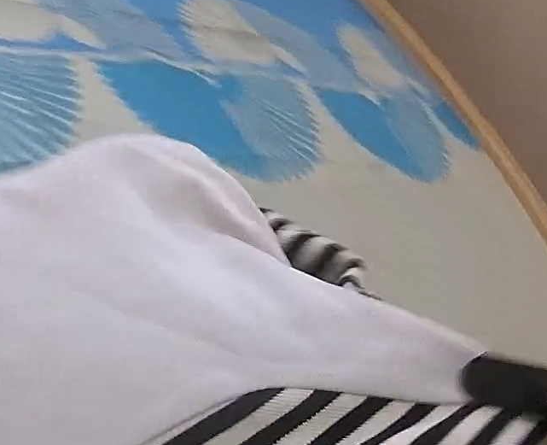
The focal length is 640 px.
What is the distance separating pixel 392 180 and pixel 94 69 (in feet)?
1.18

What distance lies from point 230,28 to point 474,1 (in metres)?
0.80

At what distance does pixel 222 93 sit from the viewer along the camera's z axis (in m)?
0.62

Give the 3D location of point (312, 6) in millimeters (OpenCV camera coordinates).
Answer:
(74, -336, 950)

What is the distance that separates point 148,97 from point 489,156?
633 millimetres

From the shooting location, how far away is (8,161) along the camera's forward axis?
39.8 centimetres

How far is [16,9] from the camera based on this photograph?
1.703 ft

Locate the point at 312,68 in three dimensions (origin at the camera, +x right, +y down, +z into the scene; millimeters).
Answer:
(56, -195, 792)

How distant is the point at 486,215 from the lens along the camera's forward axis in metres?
0.85

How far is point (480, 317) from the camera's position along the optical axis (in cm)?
65.8

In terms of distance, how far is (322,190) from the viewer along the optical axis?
2.009 ft

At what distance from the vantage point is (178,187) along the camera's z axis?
240 millimetres

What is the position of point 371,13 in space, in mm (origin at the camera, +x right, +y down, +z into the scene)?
(183, -366, 1060)

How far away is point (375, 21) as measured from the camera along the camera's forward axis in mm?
1058

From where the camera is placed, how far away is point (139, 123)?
50.7cm
